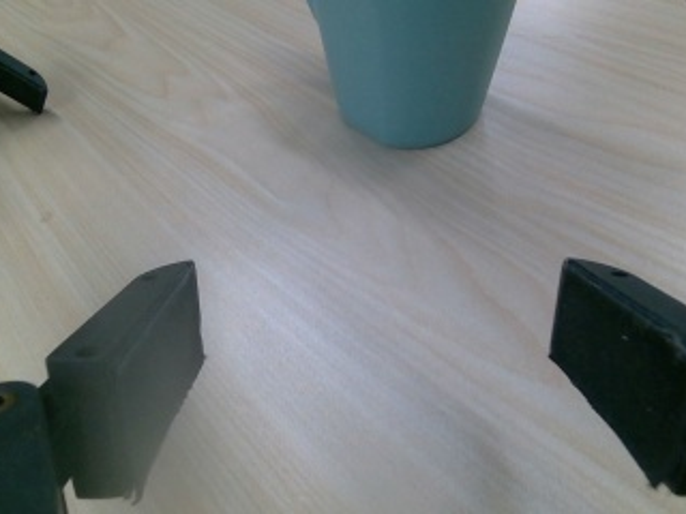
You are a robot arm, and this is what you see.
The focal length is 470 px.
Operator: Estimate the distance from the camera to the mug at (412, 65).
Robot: approximately 7.1 inches
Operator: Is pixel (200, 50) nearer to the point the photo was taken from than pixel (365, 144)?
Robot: no
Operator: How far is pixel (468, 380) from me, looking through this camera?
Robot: approximately 6.1 inches
